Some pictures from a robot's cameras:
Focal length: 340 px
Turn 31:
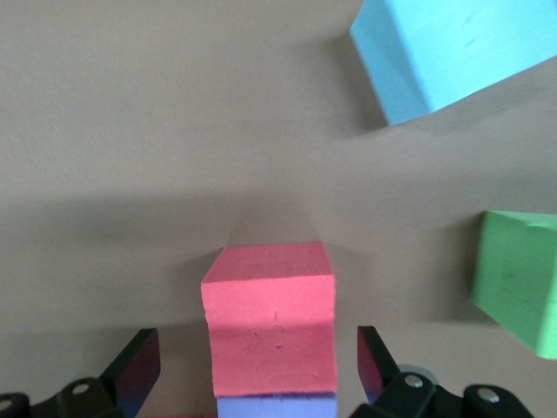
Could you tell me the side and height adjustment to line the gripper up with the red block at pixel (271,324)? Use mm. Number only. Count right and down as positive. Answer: 7, -10
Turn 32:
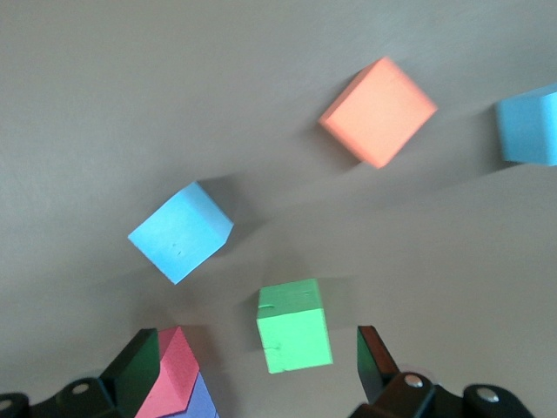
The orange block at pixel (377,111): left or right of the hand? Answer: right
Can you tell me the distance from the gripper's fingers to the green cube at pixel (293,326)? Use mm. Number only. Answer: 150
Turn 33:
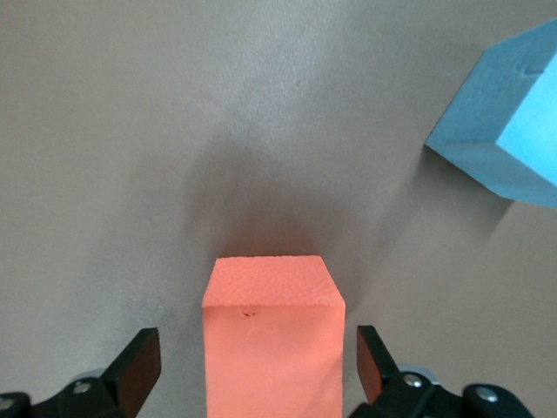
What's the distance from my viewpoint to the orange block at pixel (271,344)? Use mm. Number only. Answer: 139
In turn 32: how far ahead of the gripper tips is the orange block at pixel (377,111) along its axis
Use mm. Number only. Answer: 113
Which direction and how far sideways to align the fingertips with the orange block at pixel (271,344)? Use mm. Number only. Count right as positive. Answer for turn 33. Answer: 7
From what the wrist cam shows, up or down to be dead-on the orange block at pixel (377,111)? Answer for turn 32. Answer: up
